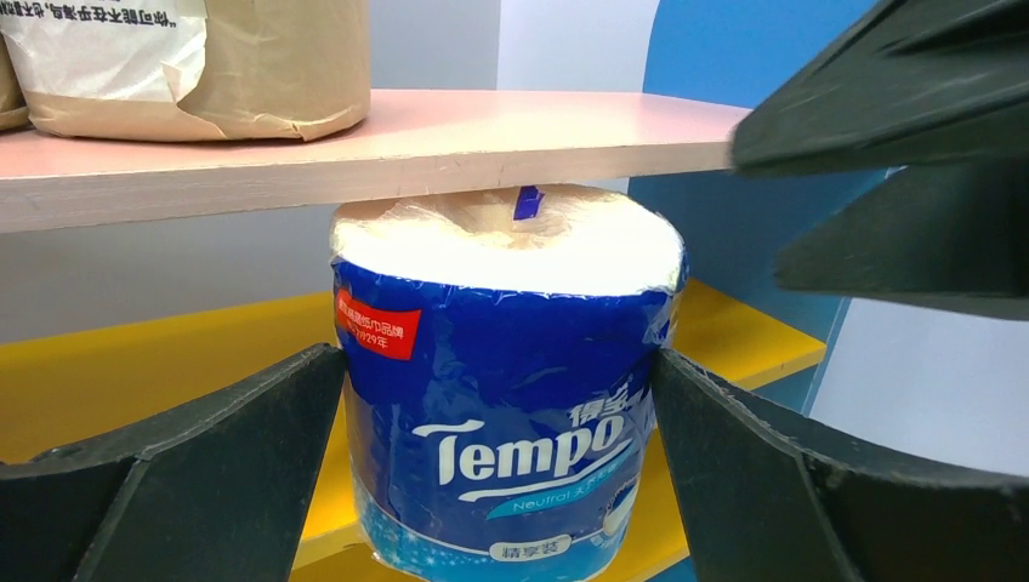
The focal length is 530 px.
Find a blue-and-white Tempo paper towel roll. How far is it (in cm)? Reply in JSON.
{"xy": [509, 287], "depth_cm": 11.6}
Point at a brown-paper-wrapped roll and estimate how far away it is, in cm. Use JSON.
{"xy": [141, 69], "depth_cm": 13.0}
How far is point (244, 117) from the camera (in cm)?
13.9
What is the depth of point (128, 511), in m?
0.07
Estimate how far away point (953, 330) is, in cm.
45.9
